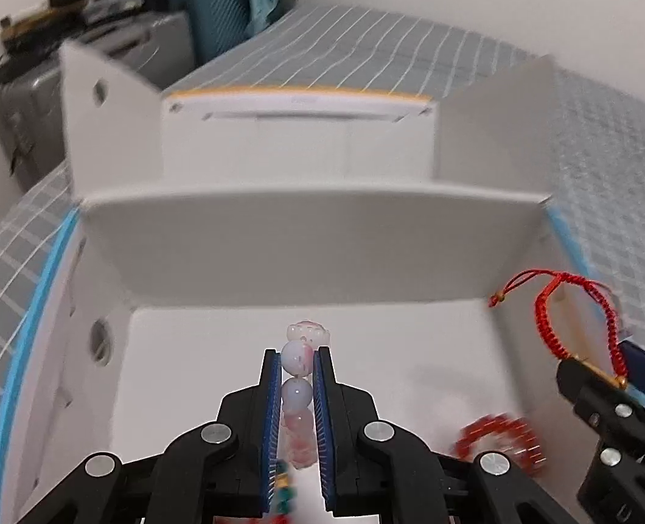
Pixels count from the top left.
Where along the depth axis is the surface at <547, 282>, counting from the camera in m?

About 0.244 m

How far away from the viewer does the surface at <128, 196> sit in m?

About 0.209 m

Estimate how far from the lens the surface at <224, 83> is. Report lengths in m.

About 0.673 m

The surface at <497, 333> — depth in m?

About 0.304 m

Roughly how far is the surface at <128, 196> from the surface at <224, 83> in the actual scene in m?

About 0.567 m

